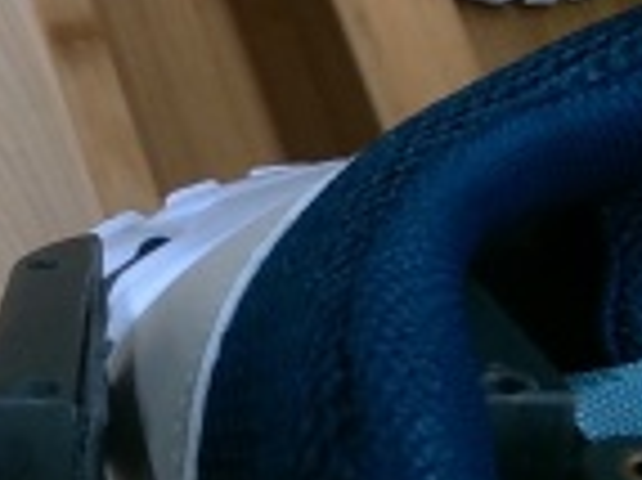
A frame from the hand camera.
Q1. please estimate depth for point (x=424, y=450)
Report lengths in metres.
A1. 0.069 metres

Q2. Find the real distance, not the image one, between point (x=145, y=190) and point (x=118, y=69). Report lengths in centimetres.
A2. 5.0 centimetres

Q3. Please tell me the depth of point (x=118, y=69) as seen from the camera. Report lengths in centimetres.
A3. 37.1 centimetres

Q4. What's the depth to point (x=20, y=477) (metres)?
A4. 0.075 metres

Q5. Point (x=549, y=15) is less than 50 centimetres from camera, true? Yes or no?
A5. Yes

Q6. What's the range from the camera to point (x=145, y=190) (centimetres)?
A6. 36.3 centimetres

